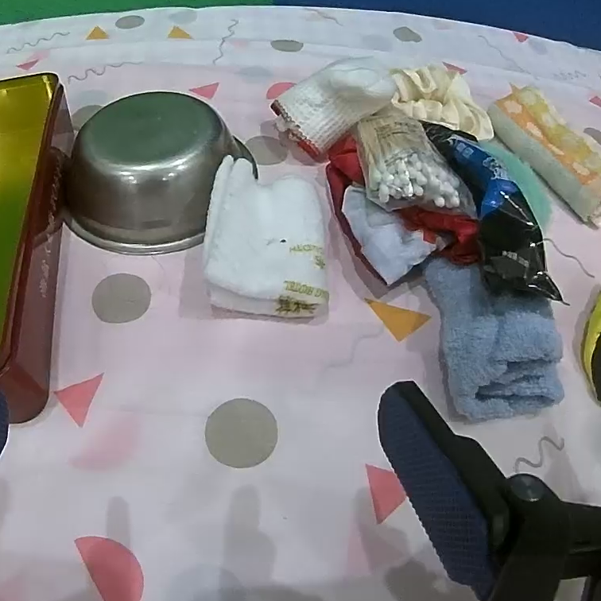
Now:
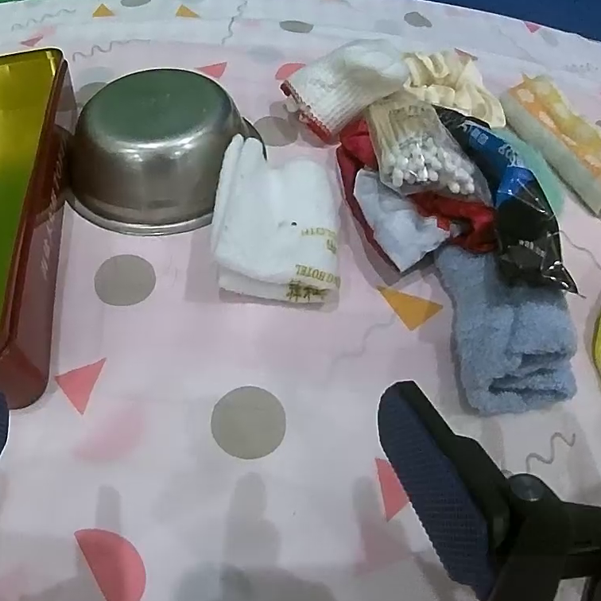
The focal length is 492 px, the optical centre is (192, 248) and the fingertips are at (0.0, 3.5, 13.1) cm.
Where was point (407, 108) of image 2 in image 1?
[392, 125]
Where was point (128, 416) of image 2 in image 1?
[125, 428]
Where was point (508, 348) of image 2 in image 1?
[491, 356]
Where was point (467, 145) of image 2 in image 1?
[452, 159]
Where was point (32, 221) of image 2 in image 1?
[30, 242]
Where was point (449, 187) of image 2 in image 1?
[434, 201]
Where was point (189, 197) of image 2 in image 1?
[182, 217]
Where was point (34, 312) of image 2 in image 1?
[34, 330]
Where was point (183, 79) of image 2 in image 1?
[175, 102]
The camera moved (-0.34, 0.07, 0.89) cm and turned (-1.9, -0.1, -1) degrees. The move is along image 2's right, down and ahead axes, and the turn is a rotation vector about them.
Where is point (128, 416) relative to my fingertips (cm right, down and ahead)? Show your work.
In image 1: (125, 428)
Lens distortion: small
Without the rotation = (125, 428) rotated by (1.9, 0.1, 1) degrees = (124, 409)
Parallax in y = 409 - 416 = -7 px, too small to triangulate
Estimated depth ≈ 20.0 cm
Right of the camera ≈ -2.7 cm
Down from the camera ≈ 7.2 cm
From the fingertips = (right, down, depth) - fingertips = (-2.7, 7.2, 20.0) - (0.0, 3.5, 13.1) = (-2.7, 3.7, 6.9) cm
Would closing now pinch that exact spot? no
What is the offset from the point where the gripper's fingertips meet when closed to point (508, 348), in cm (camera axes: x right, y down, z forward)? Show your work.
In image 1: (491, 356)
Lens distortion: too large to triangulate
Estimated depth ≈ 17.2 cm
Right of the camera ≈ 13.2 cm
Down from the camera ≈ 4.2 cm
From the fingertips = (right, down, depth) - fingertips = (13.2, 4.2, 17.2) - (0.0, 3.5, 13.1) = (13.2, 0.7, 4.1) cm
Would closing now pinch that exact spot? no
